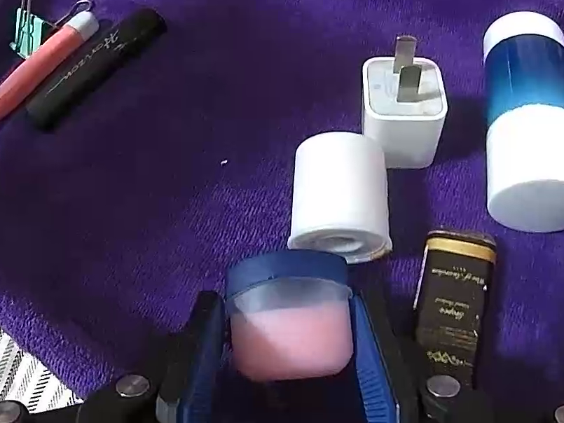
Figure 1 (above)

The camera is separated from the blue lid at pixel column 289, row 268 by 114 millimetres.
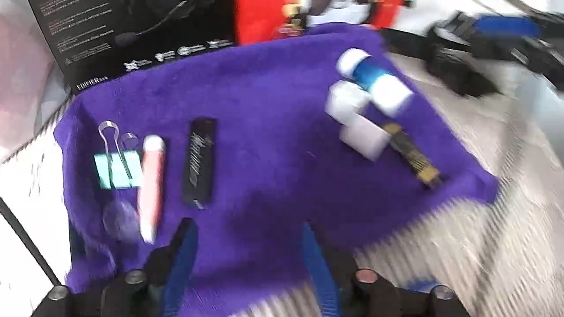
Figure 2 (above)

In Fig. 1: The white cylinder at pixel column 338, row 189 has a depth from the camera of 115 millimetres.
